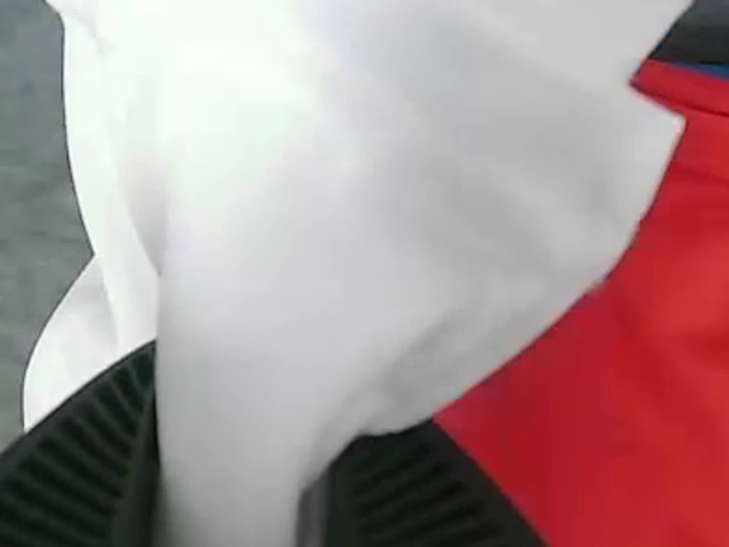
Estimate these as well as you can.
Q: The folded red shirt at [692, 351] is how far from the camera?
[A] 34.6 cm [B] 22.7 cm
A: B
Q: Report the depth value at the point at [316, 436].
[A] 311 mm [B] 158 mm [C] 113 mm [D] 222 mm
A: C
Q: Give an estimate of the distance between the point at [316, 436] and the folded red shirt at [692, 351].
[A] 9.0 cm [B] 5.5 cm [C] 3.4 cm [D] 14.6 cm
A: D
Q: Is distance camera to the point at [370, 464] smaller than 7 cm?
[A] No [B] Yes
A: A
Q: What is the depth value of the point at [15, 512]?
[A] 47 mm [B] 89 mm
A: B
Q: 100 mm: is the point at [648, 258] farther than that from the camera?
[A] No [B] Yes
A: B
